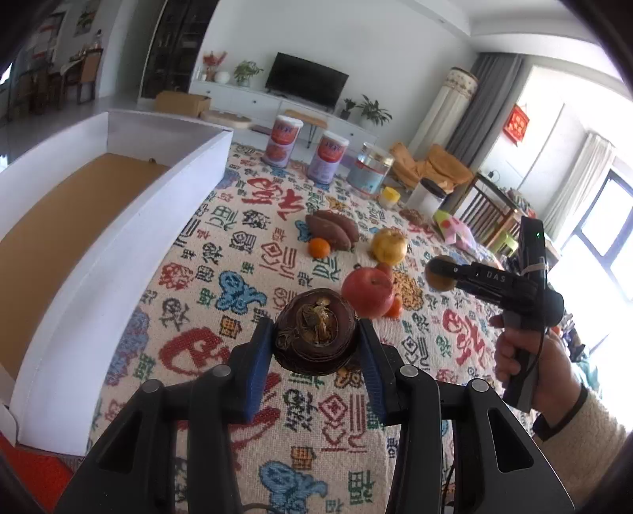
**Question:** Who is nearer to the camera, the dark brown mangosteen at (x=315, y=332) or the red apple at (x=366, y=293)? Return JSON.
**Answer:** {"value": "dark brown mangosteen"}

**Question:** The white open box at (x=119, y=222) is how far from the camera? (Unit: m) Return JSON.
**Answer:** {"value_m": 0.145}

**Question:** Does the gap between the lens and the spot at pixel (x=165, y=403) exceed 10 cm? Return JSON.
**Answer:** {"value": false}

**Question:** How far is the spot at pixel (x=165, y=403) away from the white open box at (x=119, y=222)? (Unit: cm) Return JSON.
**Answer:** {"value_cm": 15.5}

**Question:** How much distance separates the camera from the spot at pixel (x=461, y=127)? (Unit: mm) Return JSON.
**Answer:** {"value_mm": 2117}

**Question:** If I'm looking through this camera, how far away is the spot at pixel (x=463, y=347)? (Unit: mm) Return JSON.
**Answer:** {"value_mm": 342}

